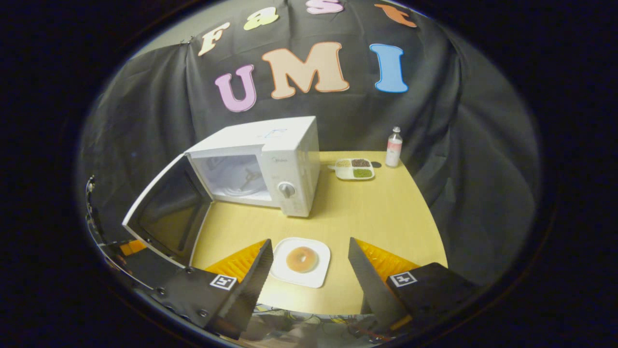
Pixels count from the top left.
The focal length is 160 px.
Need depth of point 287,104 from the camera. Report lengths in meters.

approx. 0.655 meters

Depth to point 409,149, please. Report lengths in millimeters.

approx. 686 millimeters

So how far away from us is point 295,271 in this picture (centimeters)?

approx. 30.7 centimeters

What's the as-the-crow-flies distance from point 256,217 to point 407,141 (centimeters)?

approx. 80.2 centimeters

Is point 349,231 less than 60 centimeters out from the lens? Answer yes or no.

yes

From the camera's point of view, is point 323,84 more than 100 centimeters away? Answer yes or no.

no

